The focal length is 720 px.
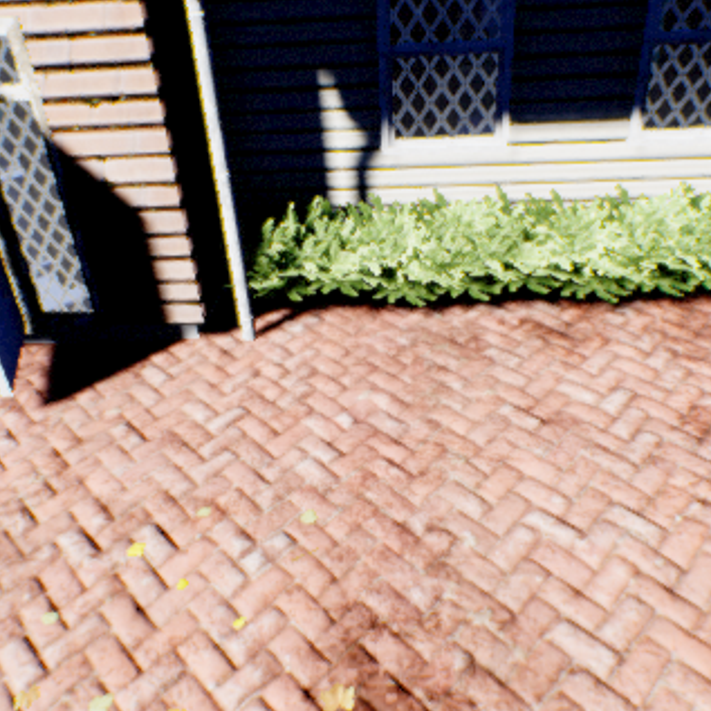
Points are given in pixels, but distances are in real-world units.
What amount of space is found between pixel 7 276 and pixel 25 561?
2.55 metres

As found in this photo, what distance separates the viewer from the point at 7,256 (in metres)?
5.59

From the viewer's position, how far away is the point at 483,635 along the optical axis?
11.0 ft

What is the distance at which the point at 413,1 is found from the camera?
5.82 meters

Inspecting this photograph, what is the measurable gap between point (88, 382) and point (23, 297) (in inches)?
36.8

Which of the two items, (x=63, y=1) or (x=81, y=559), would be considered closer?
(x=81, y=559)

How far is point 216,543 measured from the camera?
3.98 metres

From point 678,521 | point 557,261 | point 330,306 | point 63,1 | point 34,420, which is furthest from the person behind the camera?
point 330,306

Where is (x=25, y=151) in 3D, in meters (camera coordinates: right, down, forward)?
(-2.49, -1.54, 5.50)

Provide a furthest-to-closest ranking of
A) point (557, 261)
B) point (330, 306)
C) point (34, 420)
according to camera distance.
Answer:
point (330, 306)
point (557, 261)
point (34, 420)

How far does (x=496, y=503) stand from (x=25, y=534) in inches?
108

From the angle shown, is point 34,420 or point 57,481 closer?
point 57,481

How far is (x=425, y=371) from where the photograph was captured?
5.29m

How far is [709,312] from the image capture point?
18.6 feet

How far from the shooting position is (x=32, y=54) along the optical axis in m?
4.79

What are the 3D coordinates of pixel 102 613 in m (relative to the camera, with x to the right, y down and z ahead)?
(-1.29, 1.32, 3.63)

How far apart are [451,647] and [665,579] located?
1.14 m

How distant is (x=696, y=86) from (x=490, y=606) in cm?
478

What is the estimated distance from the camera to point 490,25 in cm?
1402

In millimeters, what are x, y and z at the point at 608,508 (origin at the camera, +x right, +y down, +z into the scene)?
(1418, 856, 3974)

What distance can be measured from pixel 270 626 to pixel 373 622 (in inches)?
19.9

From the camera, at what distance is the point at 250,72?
5846 millimetres

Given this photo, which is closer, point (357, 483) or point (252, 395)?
point (357, 483)
